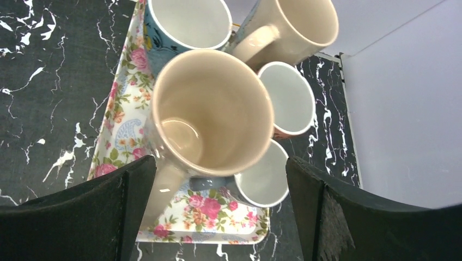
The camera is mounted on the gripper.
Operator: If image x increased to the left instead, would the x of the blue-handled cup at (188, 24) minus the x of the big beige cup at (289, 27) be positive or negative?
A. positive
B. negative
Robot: A. positive
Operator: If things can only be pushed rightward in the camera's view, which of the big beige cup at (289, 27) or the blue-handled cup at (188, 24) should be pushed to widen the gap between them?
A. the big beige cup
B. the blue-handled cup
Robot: A. the big beige cup
